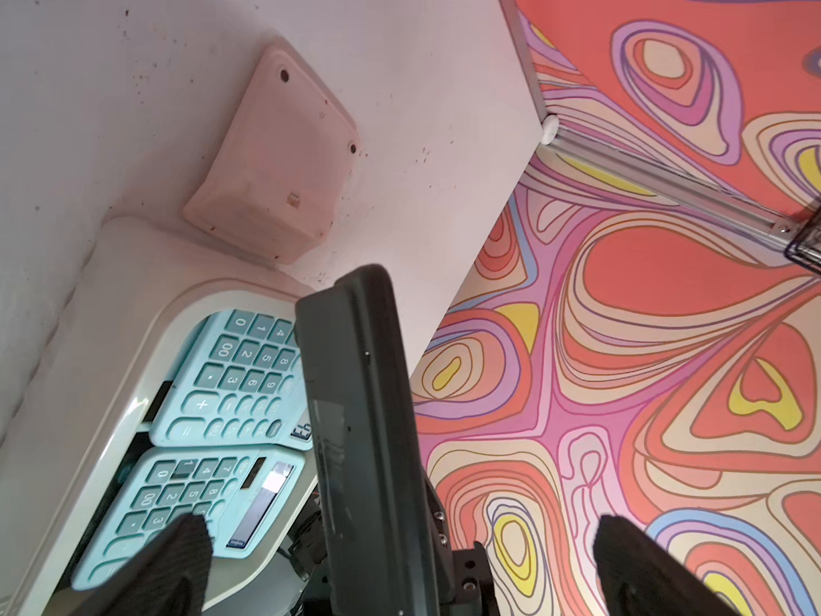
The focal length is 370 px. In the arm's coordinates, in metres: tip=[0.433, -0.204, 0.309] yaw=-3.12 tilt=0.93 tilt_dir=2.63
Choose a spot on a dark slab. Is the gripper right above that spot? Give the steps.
Dark slab: pixel (364, 431)
Going straight down, the gripper lands at: (39, 152)
Offset right in the picture ≈ 0.012 m
Offset up in the picture ≈ -0.012 m
Picture right, in the arm's axes = (cos(yaw), sin(yaw)) = (cos(-3.12), sin(-3.12)) = (-1.000, -0.022)
Picture up, in the arm's axes = (-sin(yaw), cos(yaw)) = (0.022, -1.000)
Move = offset right × picture right + offset up × picture up = 0.012 × (-1.000, -0.022) + (-0.012) × (0.022, -1.000) = (-0.012, 0.012) m
Target = tip + move = (0.433, -0.204) + (-0.012, 0.012) = (0.421, -0.192) m
Distance to move = √((-0.012)² + 0.012²) = 0.017 m
Lined up (within 0.02 m)? 0.017 < 0.02, so yes
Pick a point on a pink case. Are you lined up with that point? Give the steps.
Pink case: pixel (272, 154)
Going straight down, the gripper lands at: (39, 152)
Offset right in the picture ≈ 0.124 m
Offset up in the picture ≈ -0.043 m
Picture right, in the arm's axes = (cos(yaw), sin(yaw)) = (cos(-3.12), sin(-3.12)) = (-1.000, -0.022)
Picture up, in the arm's axes = (-sin(yaw), cos(yaw)) = (0.022, -1.000)
Move = offset right × picture right + offset up × picture up = 0.124 × (-1.000, -0.022) + (-0.043) × (0.022, -1.000) = (-0.125, 0.040) m
Target = tip + move = (0.433, -0.204) + (-0.125, 0.040) = (0.308, -0.164) m
Distance to move = √((-0.125)² + 0.040²) = 0.131 m
Lined up (within 0.02 m)? 0.131 ≥ 0.02, so no
